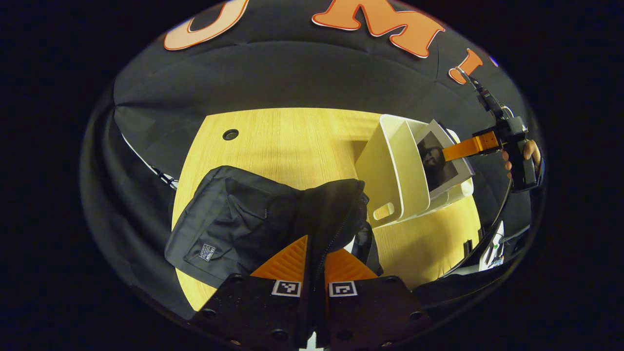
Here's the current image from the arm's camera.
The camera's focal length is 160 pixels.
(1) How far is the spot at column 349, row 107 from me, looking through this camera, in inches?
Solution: Roughly 21.2 in.
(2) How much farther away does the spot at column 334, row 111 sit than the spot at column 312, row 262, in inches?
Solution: 17.6 in, approximately.
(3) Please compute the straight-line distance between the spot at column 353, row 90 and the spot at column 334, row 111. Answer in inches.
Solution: Roughly 5.0 in.
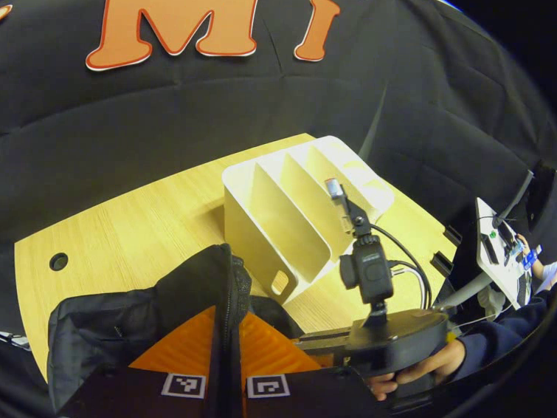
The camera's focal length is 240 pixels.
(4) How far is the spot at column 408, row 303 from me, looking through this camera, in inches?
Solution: Roughly 18.8 in.
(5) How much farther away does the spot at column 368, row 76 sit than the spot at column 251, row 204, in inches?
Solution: 6.1 in, approximately.
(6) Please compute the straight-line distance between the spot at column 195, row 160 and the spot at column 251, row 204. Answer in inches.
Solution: Roughly 10.0 in.
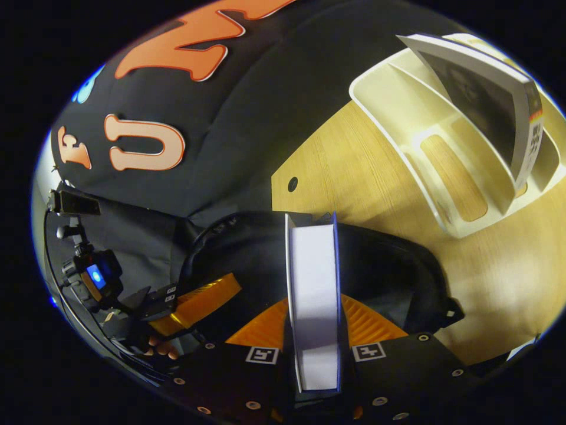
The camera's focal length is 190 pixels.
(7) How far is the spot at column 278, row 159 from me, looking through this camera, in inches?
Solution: Roughly 28.2 in.
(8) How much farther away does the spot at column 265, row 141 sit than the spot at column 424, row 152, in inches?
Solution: 13.4 in, approximately.
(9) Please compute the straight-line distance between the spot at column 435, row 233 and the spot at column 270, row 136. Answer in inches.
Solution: Roughly 21.7 in.
